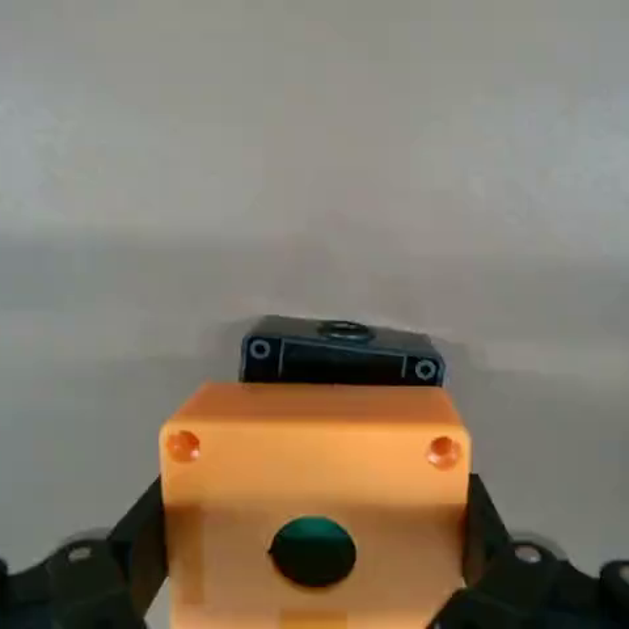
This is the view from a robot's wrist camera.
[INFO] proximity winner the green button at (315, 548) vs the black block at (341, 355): green button
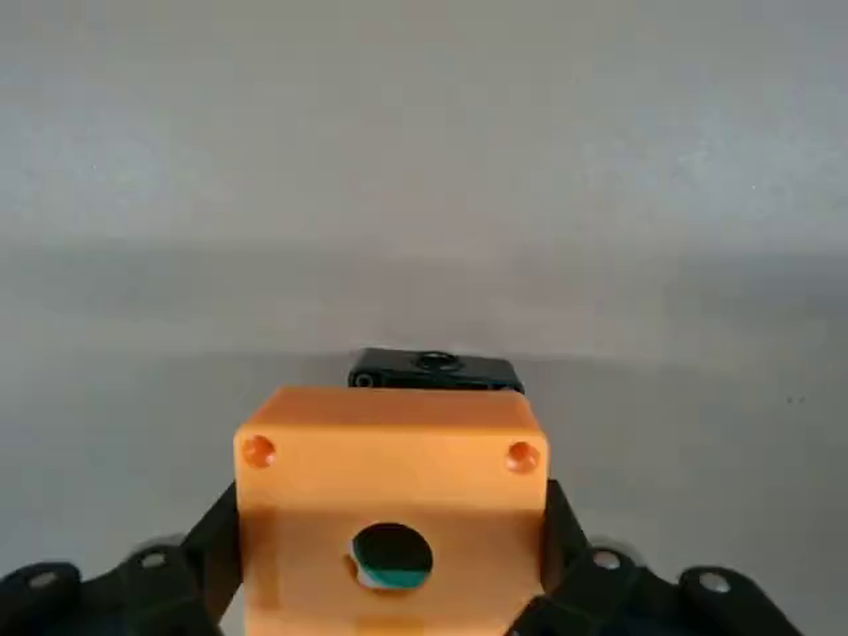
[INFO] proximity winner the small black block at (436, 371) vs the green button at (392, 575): green button
